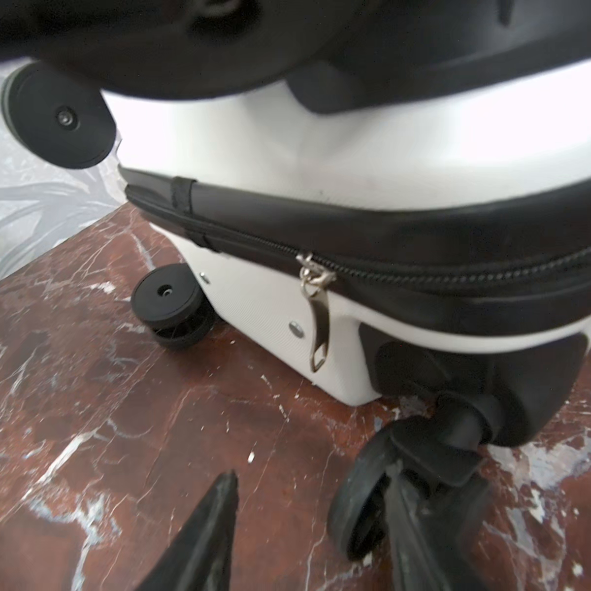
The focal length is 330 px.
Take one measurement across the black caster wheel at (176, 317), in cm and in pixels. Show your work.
Actual size ≈ 7.5 cm
Edges: (151, 271), (192, 344)
Size in pixels = sqrt((192 - 151)^2 + (344 - 271)^2) = 84 px
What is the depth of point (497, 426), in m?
0.134
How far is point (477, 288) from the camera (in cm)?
8.9
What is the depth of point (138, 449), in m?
0.226
